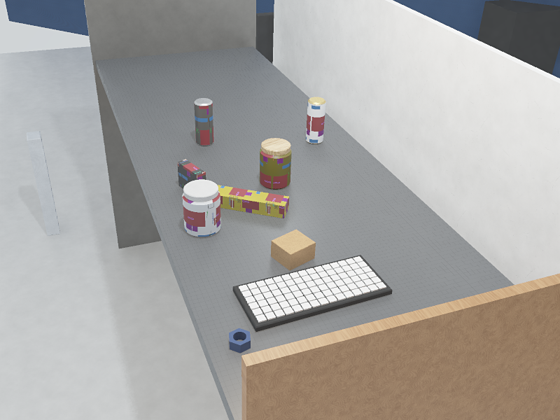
I want the one farther from the camera, the can @ (204, 122) or the box @ (292, 249).
the can
Which is closer to where the photo was taken from, the surface at (446, 323) or the surface at (208, 224)?
the surface at (446, 323)
Could you estimate how far the keyboard @ (309, 292) is from the camera?
1.22m
Could you estimate how far the surface at (267, 252) is from the camera?
1.36m
What's the range from the camera to the surface at (307, 132)?
1.82m
What's the distance to the surface at (210, 176) from the camera position?
1.64m
